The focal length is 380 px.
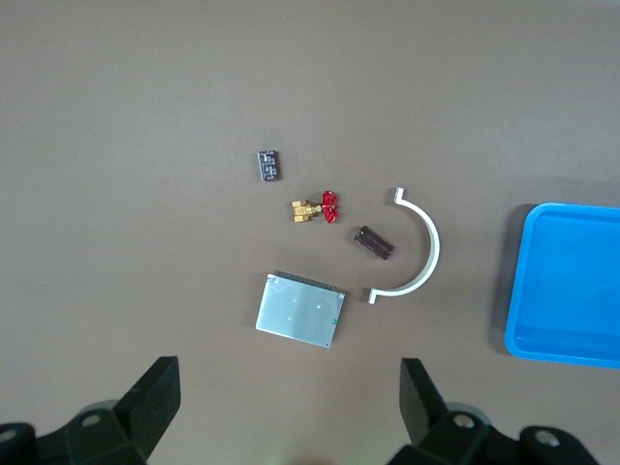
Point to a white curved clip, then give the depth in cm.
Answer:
(435, 246), 61.1 cm

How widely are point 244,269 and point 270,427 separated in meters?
0.30

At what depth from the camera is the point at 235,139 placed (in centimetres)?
62.4

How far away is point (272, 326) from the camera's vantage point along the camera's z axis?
0.63m

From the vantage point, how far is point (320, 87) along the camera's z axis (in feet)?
1.99

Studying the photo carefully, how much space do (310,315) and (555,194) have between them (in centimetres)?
45.0

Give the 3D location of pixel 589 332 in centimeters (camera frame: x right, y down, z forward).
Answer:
(47.5, 16.5, 63.9)

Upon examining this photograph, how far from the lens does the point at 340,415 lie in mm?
684

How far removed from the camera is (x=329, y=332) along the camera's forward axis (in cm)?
62.6

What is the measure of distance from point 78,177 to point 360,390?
622 millimetres

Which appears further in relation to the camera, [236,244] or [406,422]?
[236,244]

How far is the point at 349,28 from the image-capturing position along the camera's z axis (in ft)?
1.94

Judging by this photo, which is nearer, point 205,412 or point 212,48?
point 212,48

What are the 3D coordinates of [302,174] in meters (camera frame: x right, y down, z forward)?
(-0.017, -0.103, 0.628)

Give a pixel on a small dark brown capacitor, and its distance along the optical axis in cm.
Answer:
(374, 243), 61.1 cm

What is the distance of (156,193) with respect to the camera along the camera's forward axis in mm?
643

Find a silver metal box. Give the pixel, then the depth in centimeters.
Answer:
[301,310], 62.2 centimeters

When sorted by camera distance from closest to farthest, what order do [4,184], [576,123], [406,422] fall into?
[406,422] → [576,123] → [4,184]

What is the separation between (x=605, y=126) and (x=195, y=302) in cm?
74.2

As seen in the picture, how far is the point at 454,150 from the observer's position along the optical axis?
0.61m

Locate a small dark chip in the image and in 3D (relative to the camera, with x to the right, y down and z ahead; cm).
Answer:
(268, 165), at (-7.1, -11.5, 60.6)

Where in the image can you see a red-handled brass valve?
(315, 208)
